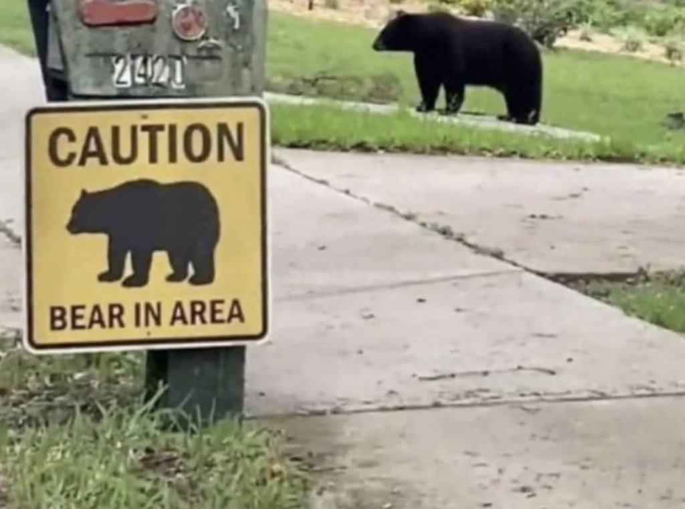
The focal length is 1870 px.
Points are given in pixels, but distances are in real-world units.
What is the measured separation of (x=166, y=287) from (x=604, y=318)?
6.44ft

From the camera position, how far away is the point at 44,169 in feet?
13.2

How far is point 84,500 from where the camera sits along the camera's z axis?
367 centimetres

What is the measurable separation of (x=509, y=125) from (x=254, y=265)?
10.1 meters

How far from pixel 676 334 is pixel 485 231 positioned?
1.92 metres

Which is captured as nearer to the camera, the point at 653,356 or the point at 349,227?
the point at 653,356

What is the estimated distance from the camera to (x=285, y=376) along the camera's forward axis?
191 inches

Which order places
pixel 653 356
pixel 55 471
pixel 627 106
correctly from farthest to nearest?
pixel 627 106 → pixel 653 356 → pixel 55 471

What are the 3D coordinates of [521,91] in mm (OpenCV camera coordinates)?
(1529, -1395, 15938)

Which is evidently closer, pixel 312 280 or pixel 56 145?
pixel 56 145

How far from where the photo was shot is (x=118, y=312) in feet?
13.5

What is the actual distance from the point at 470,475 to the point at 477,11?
1048 inches

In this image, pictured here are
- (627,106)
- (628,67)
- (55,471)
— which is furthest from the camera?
(628,67)

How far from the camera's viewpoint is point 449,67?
1581 centimetres

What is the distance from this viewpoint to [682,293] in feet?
20.6

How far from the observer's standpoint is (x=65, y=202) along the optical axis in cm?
405

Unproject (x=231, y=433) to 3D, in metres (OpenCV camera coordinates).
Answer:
(-0.25, 0.40, 4.14)

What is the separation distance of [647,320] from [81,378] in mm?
1942

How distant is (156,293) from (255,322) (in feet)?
0.77

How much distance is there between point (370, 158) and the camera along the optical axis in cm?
991

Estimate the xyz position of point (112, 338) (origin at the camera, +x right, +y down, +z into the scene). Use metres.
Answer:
(-0.51, 0.19, 4.10)

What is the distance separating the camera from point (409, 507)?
3.77 meters

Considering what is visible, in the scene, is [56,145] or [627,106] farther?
[627,106]
